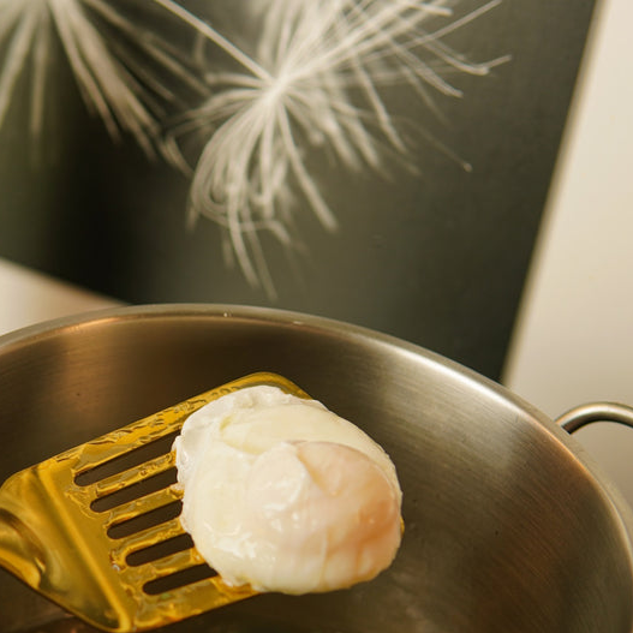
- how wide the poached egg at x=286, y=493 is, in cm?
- 6.2 centimeters
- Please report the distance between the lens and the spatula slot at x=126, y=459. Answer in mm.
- 683 millimeters
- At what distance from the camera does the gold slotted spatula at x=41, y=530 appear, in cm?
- 61.4 centimeters
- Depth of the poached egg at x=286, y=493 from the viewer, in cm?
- 59.8 centimeters
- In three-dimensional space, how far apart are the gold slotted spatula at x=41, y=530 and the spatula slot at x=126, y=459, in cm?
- 7.7 centimeters
